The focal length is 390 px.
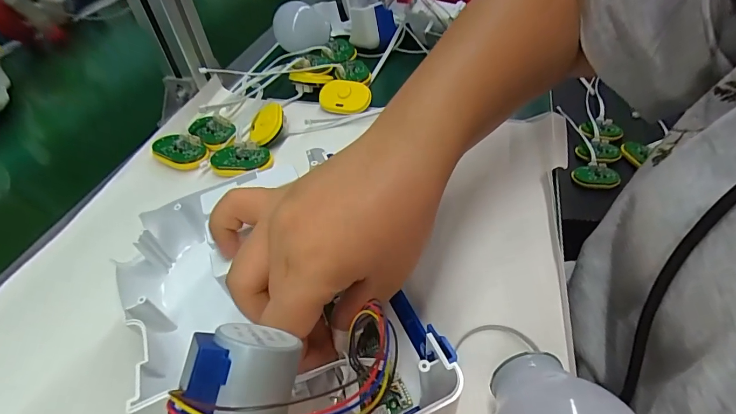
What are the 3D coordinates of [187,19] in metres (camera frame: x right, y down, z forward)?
(-0.176, -0.183, 0.379)

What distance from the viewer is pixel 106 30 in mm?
748

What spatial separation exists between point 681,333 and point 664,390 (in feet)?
0.100

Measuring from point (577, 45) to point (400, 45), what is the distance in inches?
10.27

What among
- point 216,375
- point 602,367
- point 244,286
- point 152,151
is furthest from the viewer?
point 152,151

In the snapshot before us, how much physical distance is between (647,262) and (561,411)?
10.4cm

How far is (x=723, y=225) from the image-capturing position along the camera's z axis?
175 millimetres

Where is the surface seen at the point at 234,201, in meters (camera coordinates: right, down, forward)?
(-0.064, -0.003, 0.186)

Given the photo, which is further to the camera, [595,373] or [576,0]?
[595,373]

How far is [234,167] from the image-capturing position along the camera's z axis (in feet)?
1.106

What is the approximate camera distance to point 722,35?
0.206m

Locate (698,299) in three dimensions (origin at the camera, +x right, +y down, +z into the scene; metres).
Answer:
(0.154, 0.043, 0.181)

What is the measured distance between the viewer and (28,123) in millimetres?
516

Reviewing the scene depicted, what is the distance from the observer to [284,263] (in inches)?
6.33

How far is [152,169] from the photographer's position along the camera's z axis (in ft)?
1.140

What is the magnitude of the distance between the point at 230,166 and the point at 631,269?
0.996 ft

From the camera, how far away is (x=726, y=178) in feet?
0.597

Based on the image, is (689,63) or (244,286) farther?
(689,63)

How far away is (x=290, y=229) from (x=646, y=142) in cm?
56.0

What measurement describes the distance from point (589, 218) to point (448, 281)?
0.307 meters

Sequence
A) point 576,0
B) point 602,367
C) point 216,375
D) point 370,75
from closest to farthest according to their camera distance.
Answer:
point 216,375, point 576,0, point 602,367, point 370,75

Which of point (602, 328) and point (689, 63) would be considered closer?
point (689, 63)

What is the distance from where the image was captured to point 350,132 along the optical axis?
0.384 m
